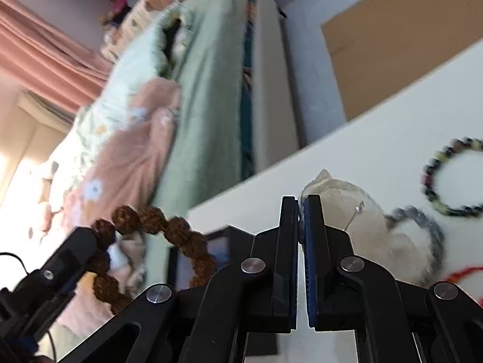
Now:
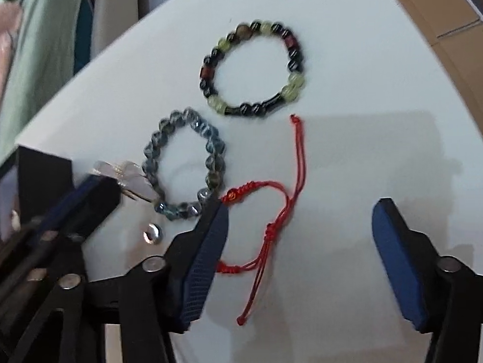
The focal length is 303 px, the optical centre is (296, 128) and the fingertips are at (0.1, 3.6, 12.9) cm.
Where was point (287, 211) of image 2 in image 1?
out of view
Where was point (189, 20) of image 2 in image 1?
[401, 131]
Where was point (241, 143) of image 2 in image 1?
[458, 236]
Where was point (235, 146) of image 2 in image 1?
[452, 238]
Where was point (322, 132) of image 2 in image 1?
out of view
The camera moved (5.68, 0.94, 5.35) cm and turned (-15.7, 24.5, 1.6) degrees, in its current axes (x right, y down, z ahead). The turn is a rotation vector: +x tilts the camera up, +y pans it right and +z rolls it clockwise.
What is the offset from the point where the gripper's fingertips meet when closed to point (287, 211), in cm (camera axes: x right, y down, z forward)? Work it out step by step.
Same point in image 1: out of view, so can't triangulate
Depth: about 14.4 cm
Right of the camera = (x - centre x) * depth / focal length = (287 - 296) * 14.4 / 303 = -0.4 cm
Down from the camera = (y - centre y) * depth / focal length = (211 - 128) * 14.4 / 303 = 3.9 cm
From the fingertips = (right, down, depth) - fingertips = (-0.4, 3.9, 14.4) - (0.1, 3.6, 12.9) = (-0.5, 0.3, 1.5) cm
Between the fingers? maybe
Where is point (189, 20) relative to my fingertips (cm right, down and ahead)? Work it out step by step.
Same point in image 1: (401, 131)
Lens distortion: too large to triangulate
Depth: about 20.2 cm
Right of the camera: about -7.8 cm
Down from the camera: about -7.9 cm
From the fingertips = (right, down, depth) - fingertips = (-7.8, -7.9, 20.2) - (0.1, 3.6, 12.9) = (-7.9, -11.5, 7.3) cm
Between the fingers? no
